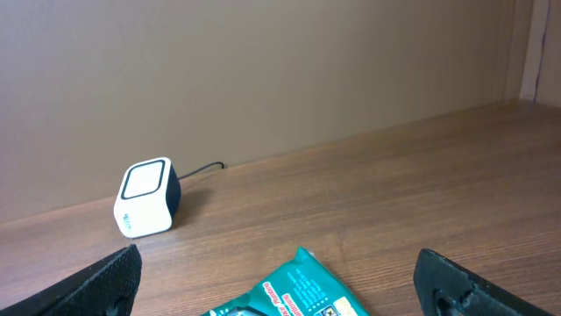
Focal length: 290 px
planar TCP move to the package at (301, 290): right by 2.1 cm / down by 15.5 cm
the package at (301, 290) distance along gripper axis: 12.0 cm
